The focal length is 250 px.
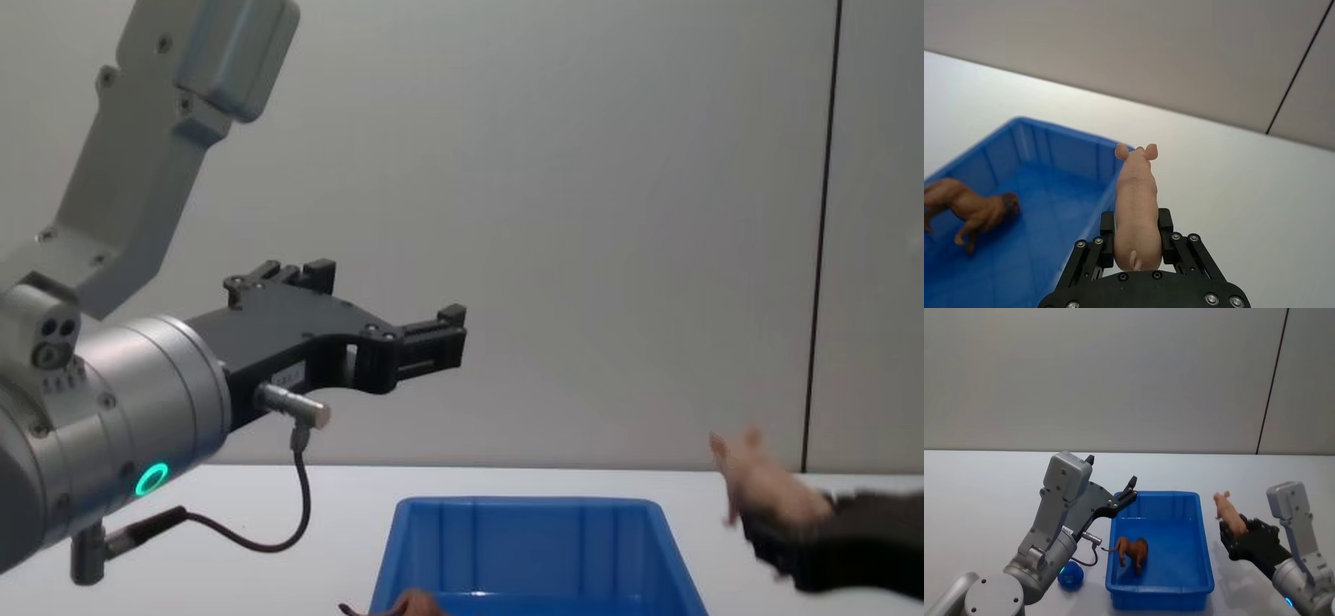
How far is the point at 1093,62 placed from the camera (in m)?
0.533

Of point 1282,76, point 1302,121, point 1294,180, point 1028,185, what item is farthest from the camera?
point 1302,121

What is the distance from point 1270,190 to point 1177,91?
24.9 centimetres

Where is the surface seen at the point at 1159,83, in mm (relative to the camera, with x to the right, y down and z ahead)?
(61, -142, 505)

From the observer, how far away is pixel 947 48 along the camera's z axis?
66.2 cm

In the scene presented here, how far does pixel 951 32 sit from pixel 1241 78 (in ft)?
2.246

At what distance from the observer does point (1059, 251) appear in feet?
0.886

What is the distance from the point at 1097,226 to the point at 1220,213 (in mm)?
180

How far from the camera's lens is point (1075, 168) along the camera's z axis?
352mm

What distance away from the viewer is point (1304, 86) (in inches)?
16.22

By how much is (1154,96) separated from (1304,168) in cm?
29.8

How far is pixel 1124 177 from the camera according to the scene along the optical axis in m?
0.167

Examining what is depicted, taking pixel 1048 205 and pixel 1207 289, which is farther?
pixel 1048 205

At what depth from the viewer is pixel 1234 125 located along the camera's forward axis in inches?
19.61

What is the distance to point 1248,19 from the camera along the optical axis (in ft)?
1.278

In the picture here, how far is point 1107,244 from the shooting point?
0.147 meters

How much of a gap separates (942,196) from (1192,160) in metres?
0.327

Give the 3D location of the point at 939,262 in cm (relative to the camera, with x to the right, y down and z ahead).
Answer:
(-19.1, 10.9, 25.3)

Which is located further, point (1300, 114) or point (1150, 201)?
point (1300, 114)

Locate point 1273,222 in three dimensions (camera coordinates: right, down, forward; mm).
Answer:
(186, 87, 321)

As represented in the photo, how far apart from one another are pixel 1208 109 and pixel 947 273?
467 millimetres

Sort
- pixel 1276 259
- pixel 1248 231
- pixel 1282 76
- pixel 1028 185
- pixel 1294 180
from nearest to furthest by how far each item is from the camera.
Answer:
1. pixel 1276 259
2. pixel 1248 231
3. pixel 1028 185
4. pixel 1294 180
5. pixel 1282 76
